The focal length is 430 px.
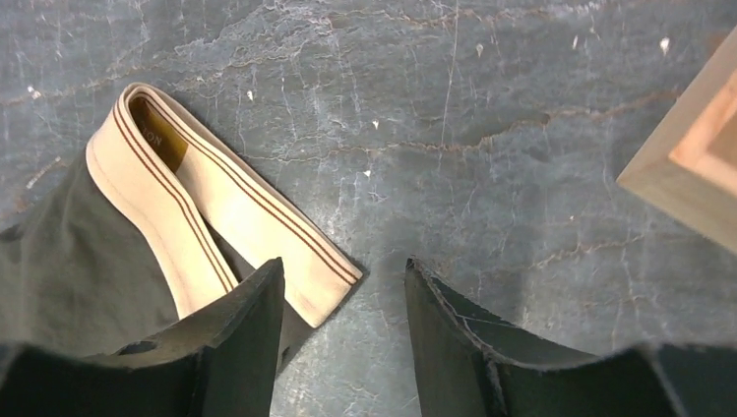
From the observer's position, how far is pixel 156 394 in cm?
4.9

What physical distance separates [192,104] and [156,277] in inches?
3.89

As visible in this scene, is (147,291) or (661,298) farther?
(147,291)

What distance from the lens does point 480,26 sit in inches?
7.84

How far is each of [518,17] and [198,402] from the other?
0.653 feet

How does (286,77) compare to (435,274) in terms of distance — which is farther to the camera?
(286,77)

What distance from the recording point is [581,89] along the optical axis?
0.186 m

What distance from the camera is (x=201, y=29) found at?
24.0 centimetres

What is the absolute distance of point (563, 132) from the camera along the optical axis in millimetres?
186

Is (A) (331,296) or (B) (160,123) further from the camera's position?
(B) (160,123)

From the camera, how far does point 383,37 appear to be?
21.1 centimetres

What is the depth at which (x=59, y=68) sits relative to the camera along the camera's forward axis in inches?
10.52

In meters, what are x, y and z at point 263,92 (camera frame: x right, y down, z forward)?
(-0.056, -0.062, 0.226)

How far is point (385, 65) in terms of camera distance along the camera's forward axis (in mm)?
209

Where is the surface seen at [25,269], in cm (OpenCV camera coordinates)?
(-19.1, 3.4, 22.5)

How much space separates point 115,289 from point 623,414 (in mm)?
255

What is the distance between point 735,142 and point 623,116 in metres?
0.038

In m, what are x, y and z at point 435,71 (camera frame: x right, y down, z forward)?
(0.031, -0.064, 0.203)

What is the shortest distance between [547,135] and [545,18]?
5.2cm

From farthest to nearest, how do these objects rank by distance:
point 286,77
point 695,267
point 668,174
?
point 286,77 → point 695,267 → point 668,174

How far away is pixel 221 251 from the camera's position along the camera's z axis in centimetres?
22.1

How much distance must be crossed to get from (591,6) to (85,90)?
28.3cm

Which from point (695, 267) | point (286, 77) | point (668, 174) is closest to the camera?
point (668, 174)
